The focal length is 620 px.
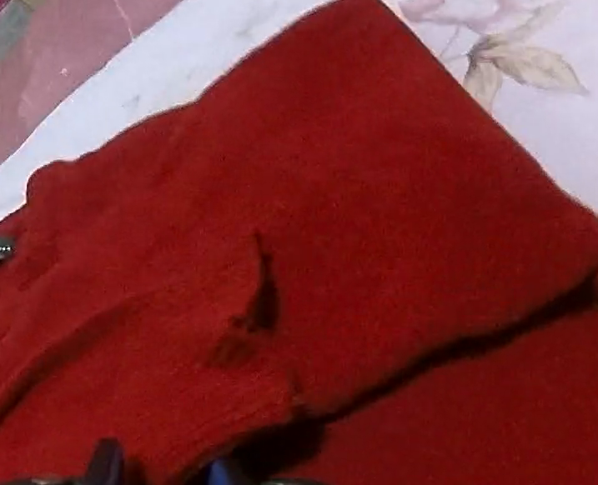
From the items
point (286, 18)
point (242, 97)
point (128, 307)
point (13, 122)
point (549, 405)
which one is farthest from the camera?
point (13, 122)

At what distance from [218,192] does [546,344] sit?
0.12m

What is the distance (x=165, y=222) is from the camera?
0.22 m

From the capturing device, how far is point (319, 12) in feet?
0.78

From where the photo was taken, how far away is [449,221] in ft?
0.51

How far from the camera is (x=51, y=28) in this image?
1384mm

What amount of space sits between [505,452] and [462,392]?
0.02 metres

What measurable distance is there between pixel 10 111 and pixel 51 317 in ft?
4.37

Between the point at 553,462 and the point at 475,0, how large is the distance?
0.18 meters

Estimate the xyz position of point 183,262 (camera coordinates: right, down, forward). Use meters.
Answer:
(-0.037, 0.006, 0.201)

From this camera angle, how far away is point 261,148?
0.21 m

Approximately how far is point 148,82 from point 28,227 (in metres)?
0.10

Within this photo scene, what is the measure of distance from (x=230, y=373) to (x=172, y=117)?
0.14 metres

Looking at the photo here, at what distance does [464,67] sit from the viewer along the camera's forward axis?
0.689 feet

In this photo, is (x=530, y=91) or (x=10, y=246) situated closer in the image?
(x=530, y=91)

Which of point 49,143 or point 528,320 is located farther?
point 49,143

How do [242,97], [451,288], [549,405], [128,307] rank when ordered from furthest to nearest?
[242,97]
[128,307]
[451,288]
[549,405]

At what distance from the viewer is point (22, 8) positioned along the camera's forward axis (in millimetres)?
2154

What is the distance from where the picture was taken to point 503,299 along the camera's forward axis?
5.44 inches

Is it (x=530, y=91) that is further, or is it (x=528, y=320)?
(x=530, y=91)

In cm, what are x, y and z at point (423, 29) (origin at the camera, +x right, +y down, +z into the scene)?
(5.1, -8.3, 23.3)

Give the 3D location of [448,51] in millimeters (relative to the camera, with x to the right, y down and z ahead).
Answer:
(57, -70, 219)

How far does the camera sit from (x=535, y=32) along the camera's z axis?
201 mm
